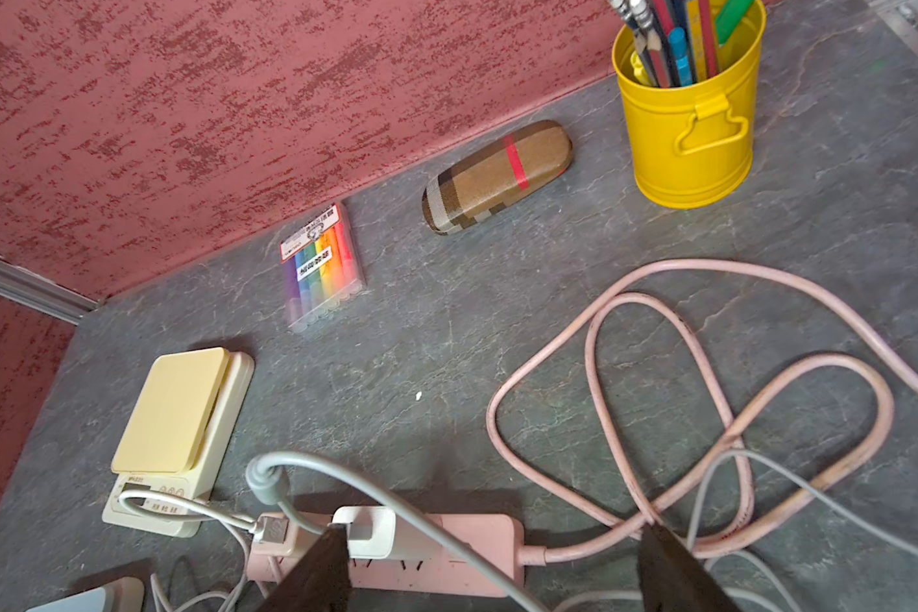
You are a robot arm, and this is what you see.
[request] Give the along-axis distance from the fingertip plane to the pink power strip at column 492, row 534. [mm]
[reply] Estimated 132 mm.
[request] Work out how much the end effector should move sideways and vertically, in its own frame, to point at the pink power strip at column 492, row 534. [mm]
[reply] Move 2 mm to the right and 165 mm down.
